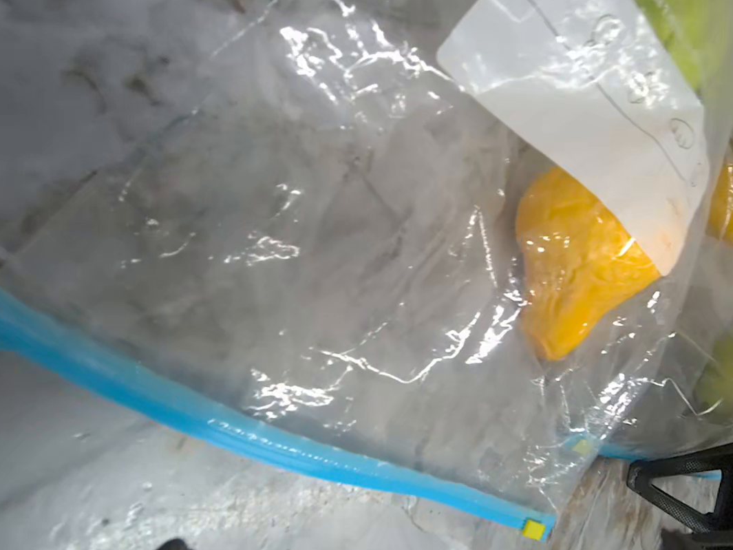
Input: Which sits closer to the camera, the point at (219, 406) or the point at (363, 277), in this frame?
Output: The point at (219, 406)
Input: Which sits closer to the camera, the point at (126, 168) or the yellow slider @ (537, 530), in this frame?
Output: The point at (126, 168)
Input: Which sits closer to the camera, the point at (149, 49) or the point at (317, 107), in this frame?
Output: The point at (149, 49)
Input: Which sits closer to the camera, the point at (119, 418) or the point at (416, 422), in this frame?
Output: The point at (119, 418)
